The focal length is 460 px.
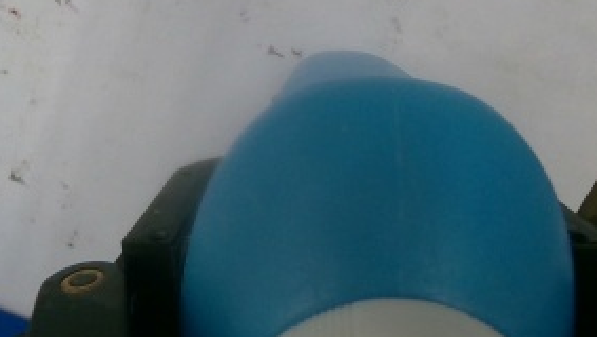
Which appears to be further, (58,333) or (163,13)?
(163,13)

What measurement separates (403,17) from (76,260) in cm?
19.9

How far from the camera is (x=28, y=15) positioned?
207mm

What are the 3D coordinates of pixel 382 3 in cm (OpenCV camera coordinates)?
(3.7, -7.3, 19.9)

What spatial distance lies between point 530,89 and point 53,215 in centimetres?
23.7

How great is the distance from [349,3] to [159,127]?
104 millimetres

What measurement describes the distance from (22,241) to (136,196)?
67mm

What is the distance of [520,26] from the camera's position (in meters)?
0.20

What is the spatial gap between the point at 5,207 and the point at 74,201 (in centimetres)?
3.7

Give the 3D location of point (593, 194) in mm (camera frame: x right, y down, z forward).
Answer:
(230, 21, 354)

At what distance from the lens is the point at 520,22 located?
19.8 centimetres

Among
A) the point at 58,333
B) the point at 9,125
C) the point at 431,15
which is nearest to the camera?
the point at 58,333

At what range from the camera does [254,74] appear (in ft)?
0.69

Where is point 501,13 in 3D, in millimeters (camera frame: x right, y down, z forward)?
(88, -68, 198)

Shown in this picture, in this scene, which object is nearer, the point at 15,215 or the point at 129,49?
the point at 129,49

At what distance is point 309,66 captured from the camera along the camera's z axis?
0.20 m

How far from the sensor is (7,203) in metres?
0.23

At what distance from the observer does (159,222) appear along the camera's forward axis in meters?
0.08

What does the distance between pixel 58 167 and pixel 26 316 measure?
0.09 meters

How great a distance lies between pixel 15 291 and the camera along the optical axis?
24.2 centimetres

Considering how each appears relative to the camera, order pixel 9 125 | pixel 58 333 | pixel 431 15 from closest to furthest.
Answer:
pixel 58 333 → pixel 431 15 → pixel 9 125

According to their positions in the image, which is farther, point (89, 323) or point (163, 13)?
point (163, 13)

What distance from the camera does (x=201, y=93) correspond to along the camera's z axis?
21.2 centimetres
